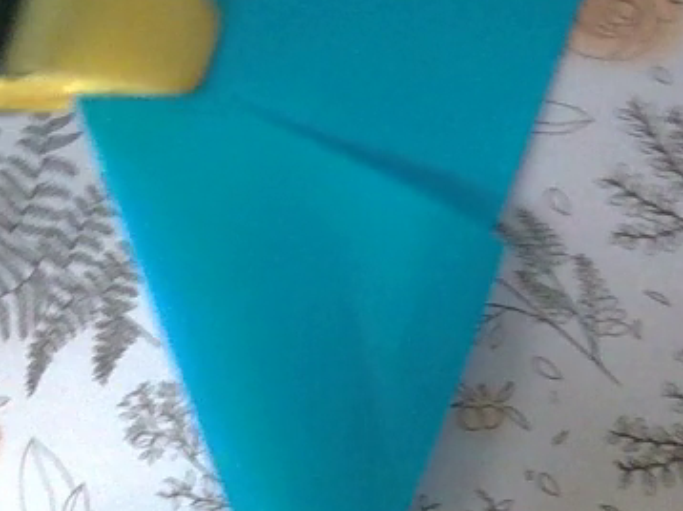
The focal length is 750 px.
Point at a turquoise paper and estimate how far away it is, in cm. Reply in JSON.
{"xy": [310, 201], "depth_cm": 14.5}
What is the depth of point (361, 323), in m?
0.148
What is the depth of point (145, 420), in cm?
17.3
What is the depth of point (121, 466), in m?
0.172
